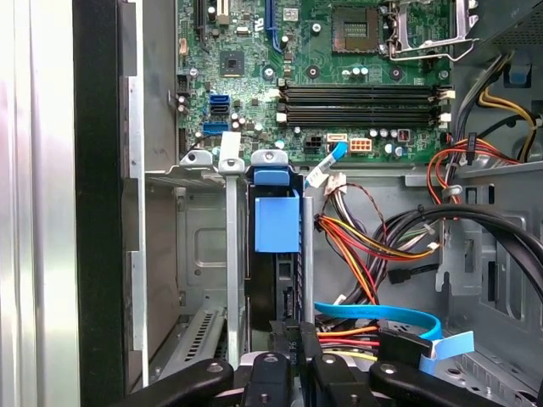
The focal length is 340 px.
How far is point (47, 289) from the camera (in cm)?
31.5
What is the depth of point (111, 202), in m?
0.142
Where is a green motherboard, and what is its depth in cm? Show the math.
Location: (277, 61)
Endpoints: (177, 81), (449, 81)
Apparent size = 449 - 177 = 272 px
Physical size ≈ 24.5 cm
Distance from the camera = focal length · physical size / apparent size = 340 · 24.5 / 272 = 30.6 cm
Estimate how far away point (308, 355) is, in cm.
11.7
